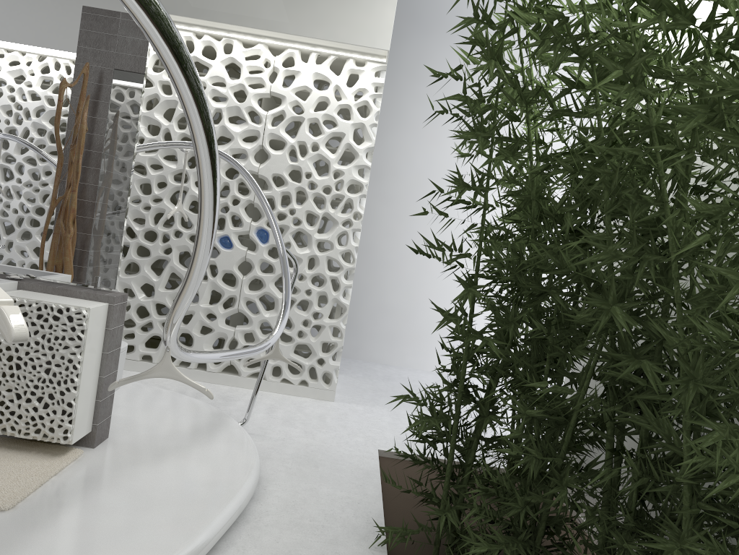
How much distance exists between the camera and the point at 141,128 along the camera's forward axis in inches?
227

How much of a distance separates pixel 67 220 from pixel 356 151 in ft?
9.34

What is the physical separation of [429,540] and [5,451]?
2.21 m

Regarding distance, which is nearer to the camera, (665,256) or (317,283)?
(665,256)

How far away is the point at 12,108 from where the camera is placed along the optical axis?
353 cm

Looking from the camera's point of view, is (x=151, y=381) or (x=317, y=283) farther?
(x=317, y=283)

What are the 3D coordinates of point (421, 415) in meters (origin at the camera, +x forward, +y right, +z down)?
(2.99, 0.24, 0.65)

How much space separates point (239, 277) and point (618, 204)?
170 inches

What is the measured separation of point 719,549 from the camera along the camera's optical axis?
144 cm

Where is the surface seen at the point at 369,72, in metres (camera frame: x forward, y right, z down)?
(5.76, 0.00, -1.84)

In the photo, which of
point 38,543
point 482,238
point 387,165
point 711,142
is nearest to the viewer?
point 711,142

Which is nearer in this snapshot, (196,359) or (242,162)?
(196,359)

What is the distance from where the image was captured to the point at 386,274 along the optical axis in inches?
320

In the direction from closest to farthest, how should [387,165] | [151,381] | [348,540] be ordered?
[348,540]
[151,381]
[387,165]

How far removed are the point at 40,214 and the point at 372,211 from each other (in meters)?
4.92

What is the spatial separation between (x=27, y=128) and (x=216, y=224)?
228 cm

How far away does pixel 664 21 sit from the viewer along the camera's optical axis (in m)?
1.79

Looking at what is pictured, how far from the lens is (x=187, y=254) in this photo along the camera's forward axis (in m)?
6.96

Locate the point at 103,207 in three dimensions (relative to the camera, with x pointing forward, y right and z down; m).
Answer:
(3.56, -1.48, -0.39)

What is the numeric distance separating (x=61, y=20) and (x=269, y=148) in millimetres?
2439

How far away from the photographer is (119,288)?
230 inches

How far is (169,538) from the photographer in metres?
2.68

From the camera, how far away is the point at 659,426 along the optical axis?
7.00ft
